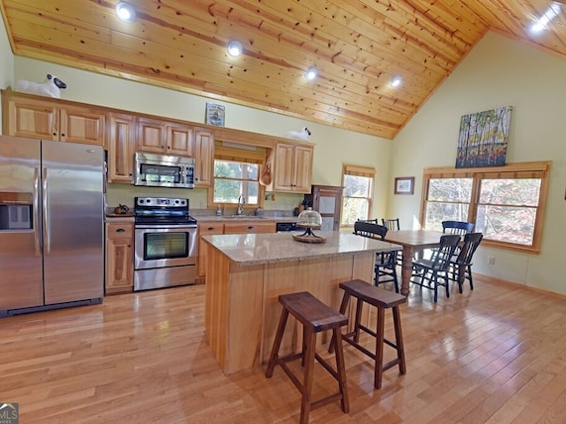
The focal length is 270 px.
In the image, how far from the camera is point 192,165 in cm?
385

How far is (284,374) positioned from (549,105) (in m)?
5.20

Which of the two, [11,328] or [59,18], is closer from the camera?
[11,328]

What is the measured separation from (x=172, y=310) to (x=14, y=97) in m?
2.81

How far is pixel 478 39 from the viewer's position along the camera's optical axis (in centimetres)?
482

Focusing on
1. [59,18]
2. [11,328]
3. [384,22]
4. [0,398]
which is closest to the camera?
[0,398]

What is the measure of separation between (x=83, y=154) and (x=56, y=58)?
148 centimetres

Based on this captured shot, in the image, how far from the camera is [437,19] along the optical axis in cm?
408

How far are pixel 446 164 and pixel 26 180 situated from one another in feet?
20.5

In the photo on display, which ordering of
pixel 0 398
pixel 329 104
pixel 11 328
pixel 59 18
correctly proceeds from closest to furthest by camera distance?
1. pixel 0 398
2. pixel 11 328
3. pixel 59 18
4. pixel 329 104

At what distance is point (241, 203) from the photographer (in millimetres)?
4655

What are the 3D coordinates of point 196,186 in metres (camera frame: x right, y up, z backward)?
(-1.28, 0.37, -4.00)

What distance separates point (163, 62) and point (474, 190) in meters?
5.35

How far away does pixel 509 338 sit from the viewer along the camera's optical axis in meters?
2.78

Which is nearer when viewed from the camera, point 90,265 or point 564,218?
point 90,265

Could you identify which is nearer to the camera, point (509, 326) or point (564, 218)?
point (509, 326)

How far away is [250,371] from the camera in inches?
79.5

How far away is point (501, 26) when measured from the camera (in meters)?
4.39

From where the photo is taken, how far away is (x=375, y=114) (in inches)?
221

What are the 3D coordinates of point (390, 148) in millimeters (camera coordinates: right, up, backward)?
(2460, 1479, -6446)

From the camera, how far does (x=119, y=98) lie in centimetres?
360

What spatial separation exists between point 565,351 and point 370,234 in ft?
7.32

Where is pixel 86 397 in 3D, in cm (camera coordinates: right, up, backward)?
(-123, -116, -167)
